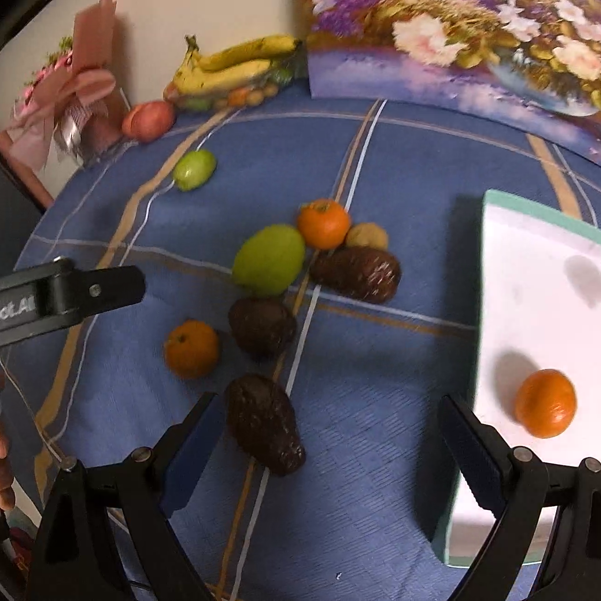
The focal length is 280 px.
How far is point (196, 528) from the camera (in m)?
0.124
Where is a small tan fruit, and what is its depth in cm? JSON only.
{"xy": [366, 236], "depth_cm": 17.0}
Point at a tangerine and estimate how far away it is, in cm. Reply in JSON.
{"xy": [191, 349], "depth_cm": 14.7}
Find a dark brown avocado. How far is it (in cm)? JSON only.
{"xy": [264, 426], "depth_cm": 12.5}
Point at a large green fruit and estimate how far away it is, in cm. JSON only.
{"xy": [268, 260], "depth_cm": 15.8}
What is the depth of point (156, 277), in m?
0.201
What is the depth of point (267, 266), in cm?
15.8
